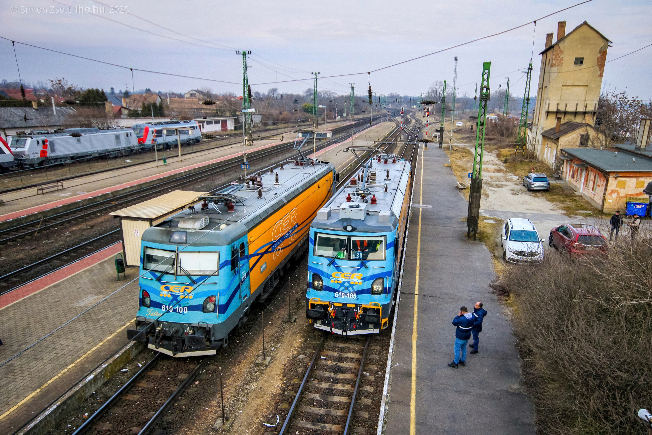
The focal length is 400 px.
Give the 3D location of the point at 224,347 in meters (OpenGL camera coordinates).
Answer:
(-2.60, -3.31, -10.27)

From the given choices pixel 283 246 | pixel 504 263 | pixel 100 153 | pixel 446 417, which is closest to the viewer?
pixel 446 417

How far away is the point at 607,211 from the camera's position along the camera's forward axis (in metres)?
24.0

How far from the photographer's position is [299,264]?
1670cm

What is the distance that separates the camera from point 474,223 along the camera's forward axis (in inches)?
758

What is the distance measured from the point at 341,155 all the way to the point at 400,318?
1332 inches

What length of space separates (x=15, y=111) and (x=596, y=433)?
205ft

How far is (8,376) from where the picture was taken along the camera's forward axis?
30.6 ft

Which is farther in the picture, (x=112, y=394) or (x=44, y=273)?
(x=44, y=273)

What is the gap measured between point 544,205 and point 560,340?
2064 cm

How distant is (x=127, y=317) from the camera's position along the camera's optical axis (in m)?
11.8

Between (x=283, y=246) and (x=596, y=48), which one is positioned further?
(x=596, y=48)

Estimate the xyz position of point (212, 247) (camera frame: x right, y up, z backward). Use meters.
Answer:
(-2.69, -0.72, -9.55)

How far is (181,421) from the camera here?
8336mm

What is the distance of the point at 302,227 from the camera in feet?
52.9

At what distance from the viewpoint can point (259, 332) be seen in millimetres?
11672

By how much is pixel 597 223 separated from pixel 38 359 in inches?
950

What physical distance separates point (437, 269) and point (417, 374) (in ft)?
22.8

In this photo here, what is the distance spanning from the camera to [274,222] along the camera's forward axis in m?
12.7

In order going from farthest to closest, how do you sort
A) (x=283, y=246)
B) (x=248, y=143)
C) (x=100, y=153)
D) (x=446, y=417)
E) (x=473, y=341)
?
(x=248, y=143), (x=100, y=153), (x=283, y=246), (x=473, y=341), (x=446, y=417)

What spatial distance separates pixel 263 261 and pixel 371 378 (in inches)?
180

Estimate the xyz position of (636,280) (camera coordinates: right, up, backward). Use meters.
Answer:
(6.05, -1.23, -7.82)

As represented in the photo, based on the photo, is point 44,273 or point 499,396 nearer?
point 499,396
